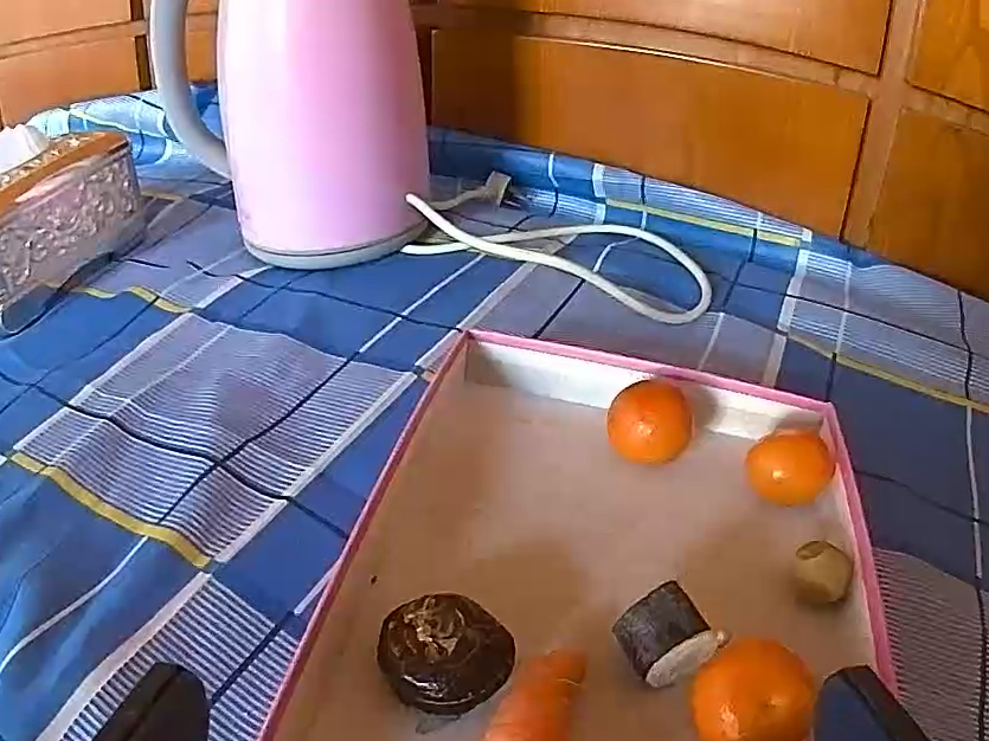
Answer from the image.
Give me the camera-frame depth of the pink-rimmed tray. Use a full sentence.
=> The image puts the pink-rimmed tray at a depth of 310mm.
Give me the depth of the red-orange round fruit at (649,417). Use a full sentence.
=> The image puts the red-orange round fruit at (649,417) at a depth of 317mm.
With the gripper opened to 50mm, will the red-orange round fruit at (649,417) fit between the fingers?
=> Yes
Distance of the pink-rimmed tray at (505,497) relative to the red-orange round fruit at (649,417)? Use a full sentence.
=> The 3D distance between the red-orange round fruit at (649,417) and the pink-rimmed tray at (505,497) comes to 73mm.
